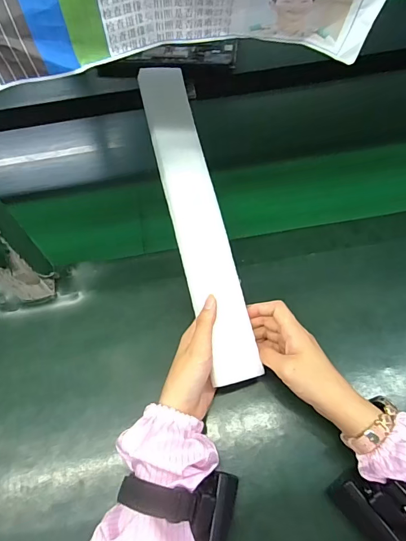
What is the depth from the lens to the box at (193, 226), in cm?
42.7
